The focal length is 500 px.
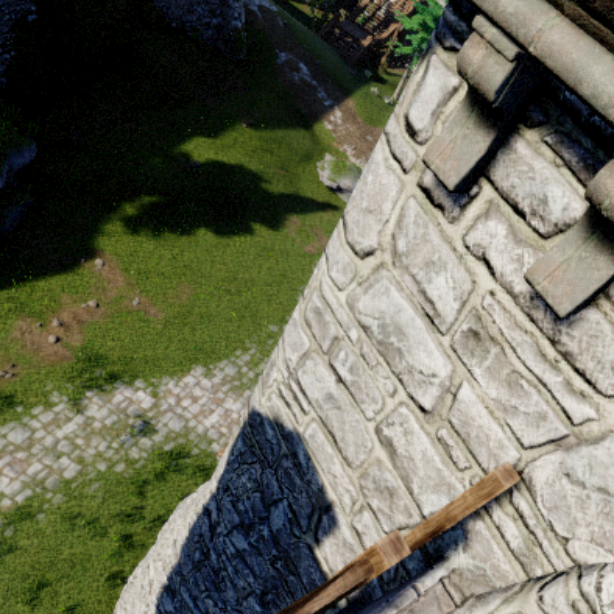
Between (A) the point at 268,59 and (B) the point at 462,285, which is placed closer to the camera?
(B) the point at 462,285

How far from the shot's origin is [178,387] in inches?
653

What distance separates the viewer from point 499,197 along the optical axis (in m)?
2.85

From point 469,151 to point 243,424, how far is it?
15.3ft

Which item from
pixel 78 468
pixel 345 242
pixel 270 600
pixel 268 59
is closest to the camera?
pixel 345 242

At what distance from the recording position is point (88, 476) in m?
13.9

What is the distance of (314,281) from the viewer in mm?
4711

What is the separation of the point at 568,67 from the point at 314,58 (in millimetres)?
35610

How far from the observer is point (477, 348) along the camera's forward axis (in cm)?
314

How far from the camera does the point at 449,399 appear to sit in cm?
341

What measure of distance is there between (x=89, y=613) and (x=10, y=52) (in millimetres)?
18684

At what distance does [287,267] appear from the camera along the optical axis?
2224 cm

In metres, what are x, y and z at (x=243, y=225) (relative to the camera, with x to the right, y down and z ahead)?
(-2.66, -3.61, 23.12)

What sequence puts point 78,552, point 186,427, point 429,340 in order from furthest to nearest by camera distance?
point 186,427 > point 78,552 > point 429,340

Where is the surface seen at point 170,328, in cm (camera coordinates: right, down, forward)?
(-458, 77, 1804)

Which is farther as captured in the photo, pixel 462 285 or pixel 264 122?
pixel 264 122

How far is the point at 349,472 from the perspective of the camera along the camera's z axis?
457 centimetres

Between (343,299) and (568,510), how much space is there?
2.32 meters

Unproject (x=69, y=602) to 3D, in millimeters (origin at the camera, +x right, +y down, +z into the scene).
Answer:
(-5357, 6797, 11954)

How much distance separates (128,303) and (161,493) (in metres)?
6.90

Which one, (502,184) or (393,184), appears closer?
(502,184)

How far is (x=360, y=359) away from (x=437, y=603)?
191 cm

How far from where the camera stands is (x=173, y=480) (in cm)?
1452
